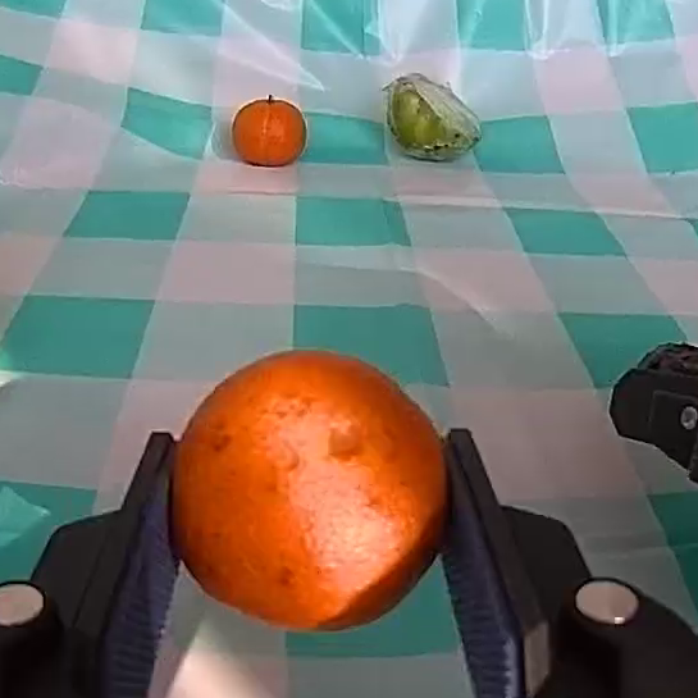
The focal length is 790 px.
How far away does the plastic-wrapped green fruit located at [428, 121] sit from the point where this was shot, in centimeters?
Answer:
~47.0 centimeters
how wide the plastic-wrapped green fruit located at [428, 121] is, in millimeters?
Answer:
~60 millimeters
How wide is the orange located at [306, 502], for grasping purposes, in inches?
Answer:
~1.5 inches
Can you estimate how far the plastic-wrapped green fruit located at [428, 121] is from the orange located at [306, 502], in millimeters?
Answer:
~394 millimeters
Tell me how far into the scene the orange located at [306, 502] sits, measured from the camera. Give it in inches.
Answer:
~3.9 inches
